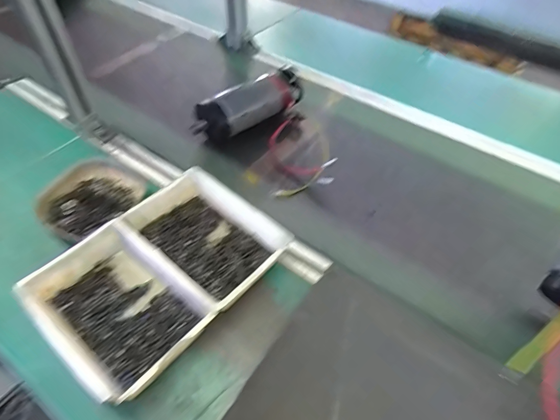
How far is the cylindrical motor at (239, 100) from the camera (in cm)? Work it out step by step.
Opposite edges: (192, 131), (298, 79)
Real size ~ 23.2 cm
Size in the image = sqrt((298 - 192)**2 + (131 - 79)**2) = 118 px
Focal length ~ 350 px
Depth = focal length * real size / size in the image = 350 * 23.2 / 118 = 68.8 cm
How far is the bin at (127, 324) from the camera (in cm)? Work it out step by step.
Opposite edges: (53, 259), (162, 372)
Real size ~ 19.3 cm
Size in the image = sqrt((162 - 53)**2 + (372 - 259)**2) = 157 px
Depth = focal length * real size / size in the image = 350 * 19.3 / 157 = 43.0 cm
